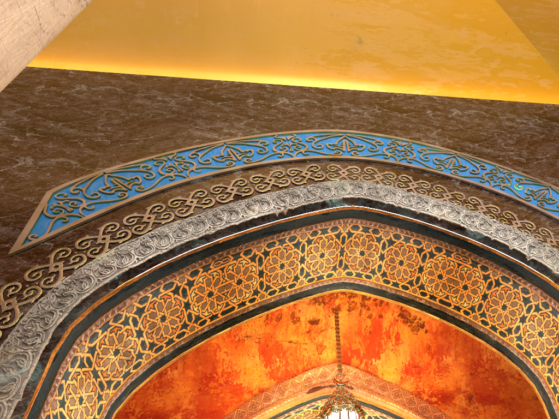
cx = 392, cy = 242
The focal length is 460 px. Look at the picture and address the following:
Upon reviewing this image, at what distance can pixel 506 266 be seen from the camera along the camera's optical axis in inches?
155

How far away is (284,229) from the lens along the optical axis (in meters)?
3.88

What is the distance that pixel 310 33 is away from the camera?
5435 mm

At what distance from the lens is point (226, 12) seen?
17.0 feet

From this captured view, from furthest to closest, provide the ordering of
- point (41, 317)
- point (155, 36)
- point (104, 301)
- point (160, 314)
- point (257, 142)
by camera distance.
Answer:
point (155, 36)
point (257, 142)
point (160, 314)
point (104, 301)
point (41, 317)

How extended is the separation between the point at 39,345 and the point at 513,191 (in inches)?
151

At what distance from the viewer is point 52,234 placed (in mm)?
3291

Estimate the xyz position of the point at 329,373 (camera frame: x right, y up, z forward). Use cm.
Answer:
(-80, -175, 621)

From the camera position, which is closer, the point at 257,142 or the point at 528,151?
the point at 257,142

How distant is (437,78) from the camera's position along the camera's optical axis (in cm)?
594

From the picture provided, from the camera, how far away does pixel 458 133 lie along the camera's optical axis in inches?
207

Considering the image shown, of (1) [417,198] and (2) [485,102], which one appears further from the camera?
(2) [485,102]

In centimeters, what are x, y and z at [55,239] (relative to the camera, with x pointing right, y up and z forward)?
(-238, 3, 330)

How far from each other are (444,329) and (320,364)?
1806 mm

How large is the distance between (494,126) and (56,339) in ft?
15.2

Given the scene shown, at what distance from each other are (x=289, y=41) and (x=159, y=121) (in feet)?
5.92

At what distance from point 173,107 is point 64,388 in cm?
302

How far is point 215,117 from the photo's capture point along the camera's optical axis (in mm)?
4770

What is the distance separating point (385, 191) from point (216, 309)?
1.76 metres

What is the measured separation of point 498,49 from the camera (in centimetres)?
591

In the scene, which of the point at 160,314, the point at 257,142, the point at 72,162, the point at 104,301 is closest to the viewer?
the point at 104,301

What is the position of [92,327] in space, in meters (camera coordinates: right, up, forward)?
(-1.93, -0.55, 3.02)

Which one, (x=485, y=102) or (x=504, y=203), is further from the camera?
(x=485, y=102)
